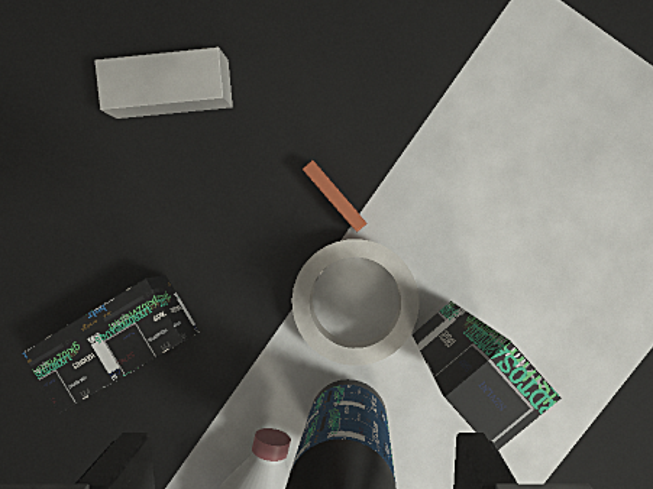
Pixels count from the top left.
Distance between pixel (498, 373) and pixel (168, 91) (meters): 0.325
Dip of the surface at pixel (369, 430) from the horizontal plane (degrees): 90
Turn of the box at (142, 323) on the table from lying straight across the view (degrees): 30
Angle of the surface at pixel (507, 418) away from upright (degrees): 90
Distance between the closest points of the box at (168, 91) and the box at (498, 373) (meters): 0.250
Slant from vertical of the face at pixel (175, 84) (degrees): 90
